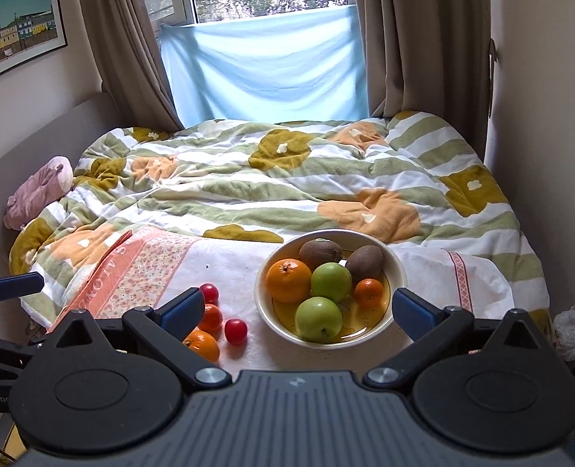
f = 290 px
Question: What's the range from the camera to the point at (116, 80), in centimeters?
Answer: Around 138.4 cm.

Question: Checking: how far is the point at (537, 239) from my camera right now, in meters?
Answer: Maybe 0.769 m.

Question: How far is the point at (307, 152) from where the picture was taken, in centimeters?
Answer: 99.3 cm from the camera.

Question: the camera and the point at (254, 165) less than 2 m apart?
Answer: Yes

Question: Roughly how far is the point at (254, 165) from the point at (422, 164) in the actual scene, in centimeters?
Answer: Looks like 62.6 cm.

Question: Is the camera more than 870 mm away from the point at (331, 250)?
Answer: No

